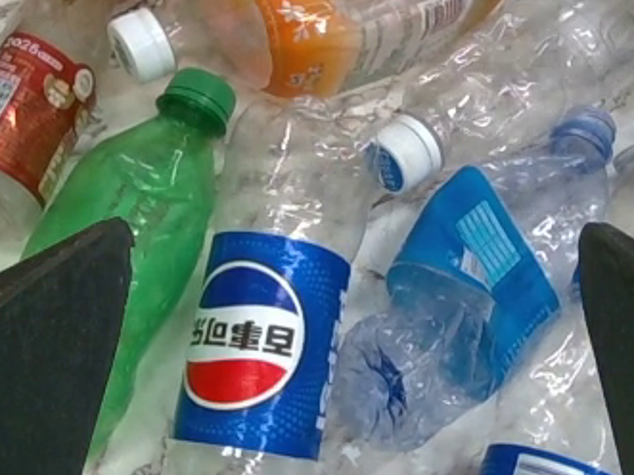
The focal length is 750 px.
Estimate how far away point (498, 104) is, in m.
0.409
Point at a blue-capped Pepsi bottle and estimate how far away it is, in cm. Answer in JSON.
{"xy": [297, 188], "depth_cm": 29.9}
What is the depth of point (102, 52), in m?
0.310
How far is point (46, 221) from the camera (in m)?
0.275
